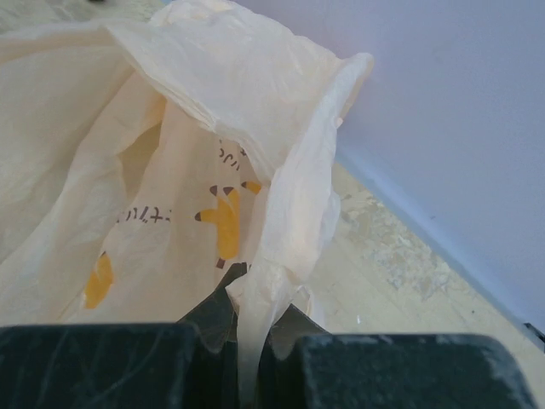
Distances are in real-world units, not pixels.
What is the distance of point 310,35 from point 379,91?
9.0 centimetres

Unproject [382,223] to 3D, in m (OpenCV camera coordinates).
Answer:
(0.125, 0.022, 0.428)

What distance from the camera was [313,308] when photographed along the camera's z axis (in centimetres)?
32.3

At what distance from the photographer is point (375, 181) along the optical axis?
448 millimetres

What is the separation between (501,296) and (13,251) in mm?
539

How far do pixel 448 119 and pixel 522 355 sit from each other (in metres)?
0.308

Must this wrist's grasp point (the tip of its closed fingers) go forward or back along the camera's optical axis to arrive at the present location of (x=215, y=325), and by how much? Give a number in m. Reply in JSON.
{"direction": "back", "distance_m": 0.065}

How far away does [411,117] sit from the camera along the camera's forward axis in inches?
15.22

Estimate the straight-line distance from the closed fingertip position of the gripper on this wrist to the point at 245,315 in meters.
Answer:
0.059

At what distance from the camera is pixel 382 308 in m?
0.379

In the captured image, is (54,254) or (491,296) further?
(491,296)

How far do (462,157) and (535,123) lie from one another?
0.068 metres

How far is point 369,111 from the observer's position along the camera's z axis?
1.323ft

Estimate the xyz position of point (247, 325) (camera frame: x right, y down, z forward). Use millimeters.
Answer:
(-6, 28, 84)

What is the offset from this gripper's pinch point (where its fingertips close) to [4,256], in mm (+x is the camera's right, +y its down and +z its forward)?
(-164, 5, 81)

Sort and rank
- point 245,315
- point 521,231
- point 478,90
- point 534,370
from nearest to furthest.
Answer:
1. point 245,315
2. point 478,90
3. point 521,231
4. point 534,370

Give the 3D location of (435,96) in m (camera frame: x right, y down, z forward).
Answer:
(0.156, -0.103, 0.362)

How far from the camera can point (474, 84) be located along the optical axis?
0.339 m

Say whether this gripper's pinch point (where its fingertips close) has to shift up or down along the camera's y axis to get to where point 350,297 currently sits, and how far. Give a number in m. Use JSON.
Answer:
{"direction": "down", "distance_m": 0.063}

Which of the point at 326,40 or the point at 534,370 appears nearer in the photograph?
the point at 326,40

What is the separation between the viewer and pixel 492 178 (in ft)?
1.278

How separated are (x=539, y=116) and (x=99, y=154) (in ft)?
1.174

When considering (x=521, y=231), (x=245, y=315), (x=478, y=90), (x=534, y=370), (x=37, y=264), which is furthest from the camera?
(x=534, y=370)

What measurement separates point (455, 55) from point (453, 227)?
0.209m

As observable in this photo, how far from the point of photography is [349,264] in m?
0.380

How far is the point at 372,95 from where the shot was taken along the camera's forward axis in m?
0.391

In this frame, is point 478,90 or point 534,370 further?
point 534,370
